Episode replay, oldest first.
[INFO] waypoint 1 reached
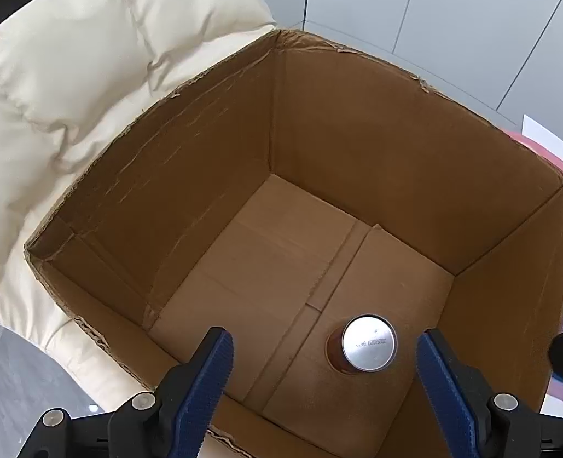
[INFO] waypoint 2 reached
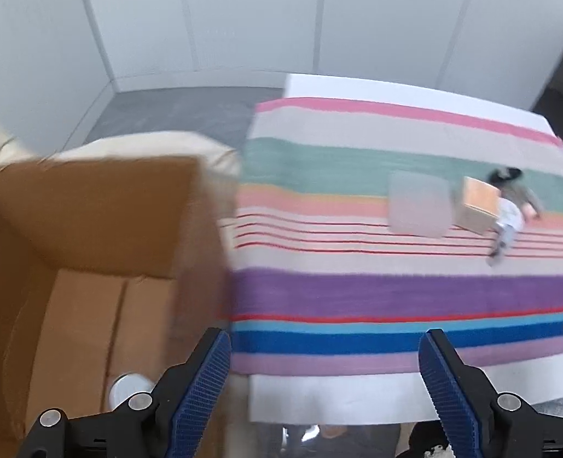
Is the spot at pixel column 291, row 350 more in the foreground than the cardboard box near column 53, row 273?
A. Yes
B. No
A.
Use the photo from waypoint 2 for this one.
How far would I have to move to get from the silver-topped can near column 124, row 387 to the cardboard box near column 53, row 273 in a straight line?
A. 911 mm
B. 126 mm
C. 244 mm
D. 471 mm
C.
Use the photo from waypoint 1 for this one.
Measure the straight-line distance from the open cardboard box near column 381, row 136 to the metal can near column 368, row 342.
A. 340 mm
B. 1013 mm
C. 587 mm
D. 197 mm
D.
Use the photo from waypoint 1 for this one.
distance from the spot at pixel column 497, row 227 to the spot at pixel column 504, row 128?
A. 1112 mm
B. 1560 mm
A.
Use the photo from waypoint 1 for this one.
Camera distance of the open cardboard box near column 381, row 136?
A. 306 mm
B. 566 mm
A.
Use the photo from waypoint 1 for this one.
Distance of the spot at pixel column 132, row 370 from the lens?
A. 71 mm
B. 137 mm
B.
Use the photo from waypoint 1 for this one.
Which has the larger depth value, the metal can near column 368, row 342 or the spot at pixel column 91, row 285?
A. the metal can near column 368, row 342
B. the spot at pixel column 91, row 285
A.
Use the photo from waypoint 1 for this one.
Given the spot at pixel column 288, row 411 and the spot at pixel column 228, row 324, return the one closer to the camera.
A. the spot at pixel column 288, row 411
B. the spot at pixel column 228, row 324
A.
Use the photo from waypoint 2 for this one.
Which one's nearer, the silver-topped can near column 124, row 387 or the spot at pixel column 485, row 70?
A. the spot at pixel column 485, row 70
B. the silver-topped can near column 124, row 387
B.
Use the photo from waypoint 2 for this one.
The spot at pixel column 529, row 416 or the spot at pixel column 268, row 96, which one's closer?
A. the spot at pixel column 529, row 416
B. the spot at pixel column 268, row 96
A.
